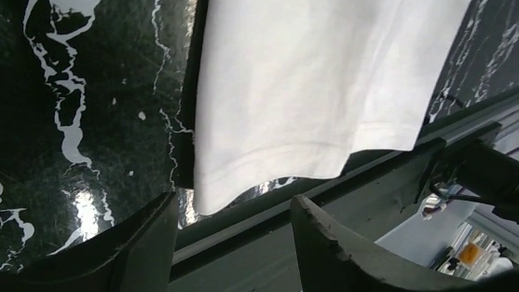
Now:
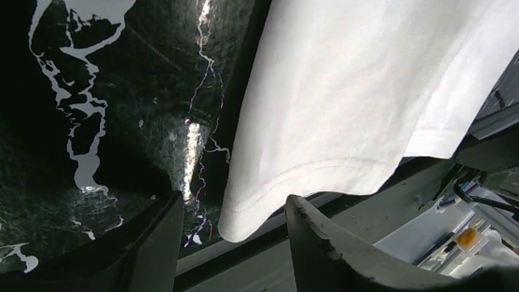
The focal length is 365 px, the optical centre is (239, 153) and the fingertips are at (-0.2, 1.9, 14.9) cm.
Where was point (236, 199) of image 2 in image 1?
[203, 173]
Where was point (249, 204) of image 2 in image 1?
[216, 179]
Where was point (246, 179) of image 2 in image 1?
[210, 156]
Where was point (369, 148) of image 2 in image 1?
[322, 132]
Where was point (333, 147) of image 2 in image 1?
[289, 132]
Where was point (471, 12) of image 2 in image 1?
[380, 5]
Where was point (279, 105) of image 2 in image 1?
[231, 88]
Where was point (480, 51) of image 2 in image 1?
[413, 48]
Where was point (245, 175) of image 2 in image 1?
[209, 152]
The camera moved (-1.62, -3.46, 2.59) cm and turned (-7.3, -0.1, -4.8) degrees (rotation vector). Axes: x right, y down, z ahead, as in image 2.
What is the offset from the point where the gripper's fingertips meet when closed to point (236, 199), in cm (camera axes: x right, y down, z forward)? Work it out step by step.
Match in image 1: (203, 173)
Lens distortion: small
With the camera's turn undone = (203, 173) rotated by (7.3, 0.1, 4.8) degrees = (204, 123)
Disparity in y = 123 − 199 = -76 px
Pixels from centre = 123 − 153 = -30 px
Depth = (focal length × move down − pixels from centre × move ahead) / disparity = (365 × (-3.46) − (-30) × 2.59) / (-76) = (-1262.9 − (-77.7)) / (-76) = -1185.2 / (-76) = 15.6 cm
Right of the camera = (x − centre x) × depth / focal length = (236 − 239) × 15.6 / 365 = -0.1 cm
Down from the camera = (y − centre y) × depth / focal length = (199 − 153) × 15.6 / 365 = 2.0 cm
Offset = (right, down, depth) − fingertips = (-0.1, 2.0, 15.6) − (-0.2, 1.9, 14.9) = (0.1, 0.1, 0.7) cm
Between the fingers? yes
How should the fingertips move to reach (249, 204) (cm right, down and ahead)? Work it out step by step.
Match in image 1: (216, 179)
Lens distortion: small
With the camera's turn undone = (216, 179) rotated by (7.3, 0.1, 4.8) degrees = (217, 130)
Disparity in y = 130 − 204 = -74 px
Pixels from centre = 130 − 153 = -23 px
Depth = (focal length × move down − pixels from centre × move ahead) / disparity = (365 × (-3.46) − (-23) × 2.59) / (-74) = (-1262.9 − (-59.57)) / (-74) = -1203.33 / (-74) = 16.3 cm
Right of the camera = (x − centre x) × depth / focal length = (249 − 239) × 16.3 / 365 = 0.4 cm
Down from the camera = (y − centre y) × depth / focal length = (204 − 153) × 16.3 / 365 = 2.3 cm
Offset = (right, down, depth) − fingertips = (0.4, 2.3, 16.3) − (-0.2, 1.9, 14.9) = (0.6, 0.4, 1.4) cm
Between the fingers? maybe
